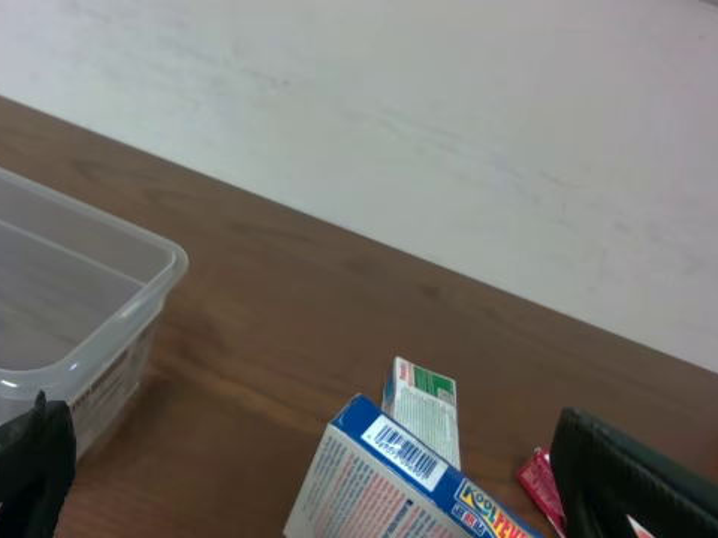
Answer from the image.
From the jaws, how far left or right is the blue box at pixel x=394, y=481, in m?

The horizontal offset in the image from the tool tip to the blue box at pixel x=394, y=481 is 0.032m to the right.

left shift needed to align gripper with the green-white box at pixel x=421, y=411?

no

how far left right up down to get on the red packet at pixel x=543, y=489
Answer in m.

You point straight at the red packet at pixel x=543, y=489 after moving 0.158m to the right and 0.204m down.

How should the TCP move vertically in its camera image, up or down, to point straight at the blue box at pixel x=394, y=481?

The gripper, to aim squarely at the blue box at pixel x=394, y=481, must move in the image down.

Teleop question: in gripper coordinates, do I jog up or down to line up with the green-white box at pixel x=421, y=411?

For pointing at the green-white box at pixel x=421, y=411, the required vertical shift in gripper coordinates is down.

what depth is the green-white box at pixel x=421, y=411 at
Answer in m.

From the look of it, the green-white box at pixel x=421, y=411 is 0.337m from the camera.

